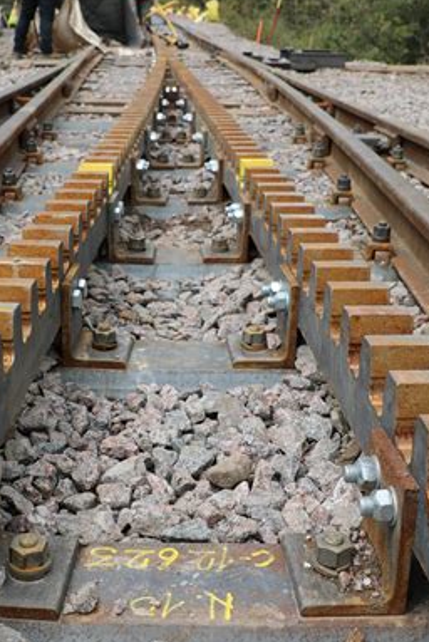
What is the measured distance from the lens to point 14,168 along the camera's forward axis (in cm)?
474

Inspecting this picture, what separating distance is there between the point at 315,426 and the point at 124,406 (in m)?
0.56

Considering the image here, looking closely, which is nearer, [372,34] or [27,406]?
[27,406]

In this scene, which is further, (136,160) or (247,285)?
(136,160)

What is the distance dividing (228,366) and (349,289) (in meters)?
0.71

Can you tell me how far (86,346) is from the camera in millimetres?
2914

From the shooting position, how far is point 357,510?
1.99m

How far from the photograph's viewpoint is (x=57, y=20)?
39.1 feet

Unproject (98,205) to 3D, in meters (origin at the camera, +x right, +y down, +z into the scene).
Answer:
(-0.45, -0.44, 3.45)

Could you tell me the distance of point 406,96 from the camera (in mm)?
8839

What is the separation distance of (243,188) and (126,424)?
1777 mm

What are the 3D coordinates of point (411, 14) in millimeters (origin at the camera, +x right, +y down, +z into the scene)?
(5711, -8892, 26110)

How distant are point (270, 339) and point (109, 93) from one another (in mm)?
5464

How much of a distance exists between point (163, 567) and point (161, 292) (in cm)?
190

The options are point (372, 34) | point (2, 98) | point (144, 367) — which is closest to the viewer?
point (144, 367)

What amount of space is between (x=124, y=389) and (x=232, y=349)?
41cm

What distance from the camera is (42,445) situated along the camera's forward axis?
2350 millimetres

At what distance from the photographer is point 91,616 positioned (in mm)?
1659

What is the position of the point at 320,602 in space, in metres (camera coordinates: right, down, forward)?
(0.19, 0.50, 1.66)

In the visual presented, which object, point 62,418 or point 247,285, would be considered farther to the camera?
point 247,285

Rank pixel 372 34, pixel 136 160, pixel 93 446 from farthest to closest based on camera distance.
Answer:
pixel 372 34 > pixel 136 160 > pixel 93 446

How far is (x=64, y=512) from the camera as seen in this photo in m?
2.11

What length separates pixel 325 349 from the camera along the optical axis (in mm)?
2354
